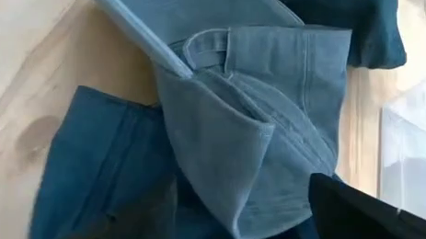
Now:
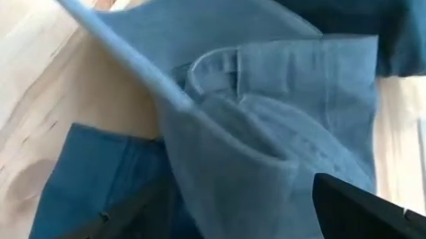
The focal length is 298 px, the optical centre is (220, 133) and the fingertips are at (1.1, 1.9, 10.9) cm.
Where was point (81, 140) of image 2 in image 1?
[86, 100]
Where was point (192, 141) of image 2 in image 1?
[191, 106]
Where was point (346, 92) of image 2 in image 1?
[320, 78]
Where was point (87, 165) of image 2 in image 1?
[93, 123]
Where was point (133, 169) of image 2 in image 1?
[132, 130]
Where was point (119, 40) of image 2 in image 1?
[127, 11]
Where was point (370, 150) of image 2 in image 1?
[335, 130]
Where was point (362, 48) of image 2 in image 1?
[337, 39]
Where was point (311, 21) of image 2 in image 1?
[295, 11]
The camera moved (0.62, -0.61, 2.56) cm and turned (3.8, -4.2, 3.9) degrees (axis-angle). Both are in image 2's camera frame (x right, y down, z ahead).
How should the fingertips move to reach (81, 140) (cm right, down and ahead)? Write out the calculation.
Match in image 1: (86, 100)
Lens distortion: small
Without the rotation = (86, 100) rotated by (-3.8, 4.2, -3.9) degrees = (111, 129)
Shift in x = 111 − 81 = 30 px
Pixels from centre = 111 − 220 = -109 px
Depth = (focal length × move right − pixels from centre × move ahead) ÷ shift = (298 × 0.62 − (-109) × 2.56) ÷ 30 = (184.76 − (-279.04)) ÷ 30 = 463.8 ÷ 30 = 15.5 cm
Right of the camera = (x − centre x) × depth ÷ focal length = (81 − 220) × 15.5 ÷ 298 = -7.2 cm
Down from the camera = (y − centre y) × depth ÷ focal length = (140 − 133) × 15.5 ÷ 298 = 0.4 cm
From the fingertips = (right, down, depth) − fingertips = (-7.2, 0.4, 15.5) − (1.1, 1.9, 10.9) = (-8.3, -1.5, 4.6) cm
Between the fingers? no
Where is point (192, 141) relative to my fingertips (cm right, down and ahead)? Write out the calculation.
Match in image 1: (191, 106)
Lens distortion: small
Without the rotation = (191, 106) rotated by (-3.8, 4.2, -3.9) degrees = (212, 127)
Shift in x = 212 − 192 = 20 px
Pixels from centre = 212 − 220 = -8 px
Depth = (focal length × move right − pixels from centre × move ahead) ÷ shift = (298 × 0.62 − (-8) × 2.56) ÷ 20 = (184.76 − (-20.48)) ÷ 20 = 205.24 ÷ 20 = 10.3 cm
Right of the camera = (x − centre x) × depth ÷ focal length = (192 − 220) × 10.3 ÷ 298 = -1.0 cm
Down from the camera = (y − centre y) × depth ÷ focal length = (141 − 133) × 10.3 ÷ 298 = 0.3 cm
From the fingertips = (right, down, depth) − fingertips = (-1.0, 0.3, 10.3) − (1.1, 1.9, 10.9) = (-2.1, -1.6, -0.6) cm
Between the fingers? maybe
